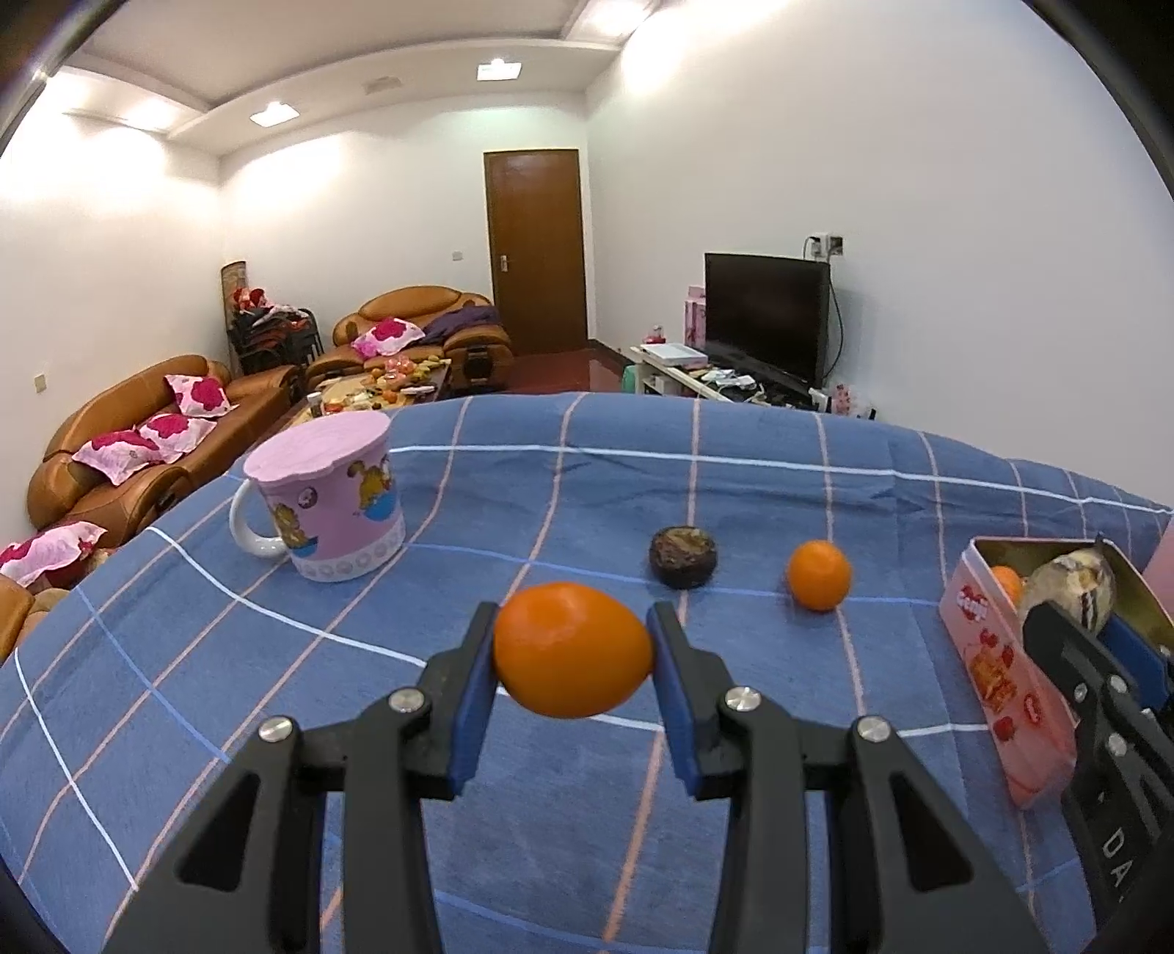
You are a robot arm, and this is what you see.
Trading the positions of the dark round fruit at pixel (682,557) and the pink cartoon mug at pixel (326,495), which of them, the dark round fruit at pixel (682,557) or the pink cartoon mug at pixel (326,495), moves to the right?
the pink cartoon mug
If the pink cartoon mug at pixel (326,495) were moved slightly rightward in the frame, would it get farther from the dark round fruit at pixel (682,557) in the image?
no
